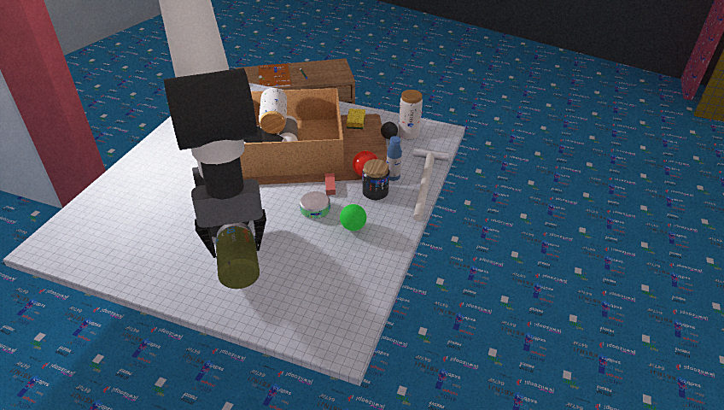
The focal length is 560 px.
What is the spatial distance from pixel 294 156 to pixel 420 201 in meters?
0.39

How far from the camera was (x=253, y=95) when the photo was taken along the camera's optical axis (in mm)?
1841

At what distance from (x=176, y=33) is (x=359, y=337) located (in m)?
0.75

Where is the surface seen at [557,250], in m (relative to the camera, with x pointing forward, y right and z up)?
(2.710, 0.946, -0.221)

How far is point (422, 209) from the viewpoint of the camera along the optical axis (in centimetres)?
155.5

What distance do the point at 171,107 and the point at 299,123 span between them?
116.9cm

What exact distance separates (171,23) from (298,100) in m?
1.03

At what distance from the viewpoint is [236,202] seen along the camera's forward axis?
0.89 metres

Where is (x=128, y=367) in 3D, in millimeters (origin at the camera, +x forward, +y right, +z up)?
(2200, -915, -638)

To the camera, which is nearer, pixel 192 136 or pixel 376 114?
pixel 192 136

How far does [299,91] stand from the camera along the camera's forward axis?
1.85 metres

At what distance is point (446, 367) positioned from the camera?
7.272ft

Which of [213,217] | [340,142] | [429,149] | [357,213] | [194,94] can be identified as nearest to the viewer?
[194,94]

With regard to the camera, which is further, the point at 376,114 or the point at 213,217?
the point at 376,114

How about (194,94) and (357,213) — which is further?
(357,213)

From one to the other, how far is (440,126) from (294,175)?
545 mm

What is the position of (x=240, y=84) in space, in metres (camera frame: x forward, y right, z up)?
(0.774, -0.168, 0.165)

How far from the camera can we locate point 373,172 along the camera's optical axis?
155.5cm

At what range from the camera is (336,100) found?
1.85 metres

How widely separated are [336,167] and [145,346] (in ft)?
3.94

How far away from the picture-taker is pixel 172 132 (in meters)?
1.86

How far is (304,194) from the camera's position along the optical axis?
1634 mm

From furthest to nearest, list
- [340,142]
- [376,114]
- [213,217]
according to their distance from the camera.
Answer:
1. [376,114]
2. [340,142]
3. [213,217]
